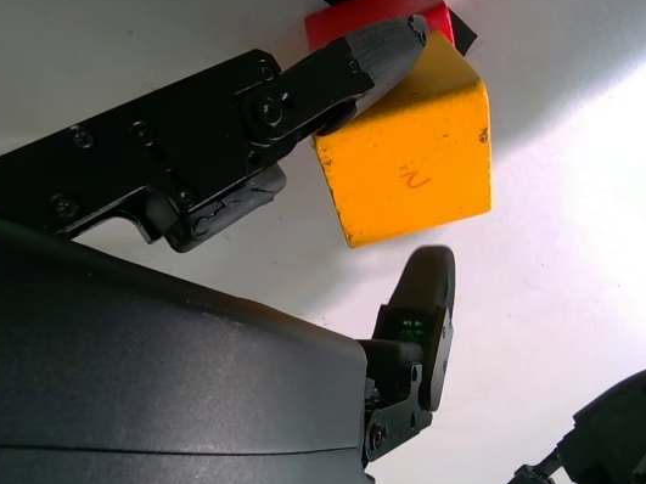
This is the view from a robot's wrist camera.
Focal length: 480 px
Query: distance from camera to the point at [532, 440] in cm? Reply in plain English.
Result: The point at [532, 440] sits about 50.3 centimeters away.
Query: Depth to the point at [340, 253], please. Give it in cm. Reply in plain English.
Result: Around 30.2 centimeters.
Query: What's the distance between the point at [332, 9] and the point at [640, 58] in cm? Reply in plain English.
Result: 15.6 centimeters or so.
Query: does the camera sit more than 78 centimeters from the point at [544, 395]
Result: no
Query: how far away is the point at [640, 58] from the camera in this shot
Give it in cm. Reply in plain English.
Result: 22.9 centimeters, roughly.
Query: Would you say the point at [336, 6] sits under 50 centimeters away from the camera?
Result: yes
Query: Say the depth of the point at [332, 9]. Give it in cm. Reply in plain English.
Result: I'd estimate 19.8 centimeters.
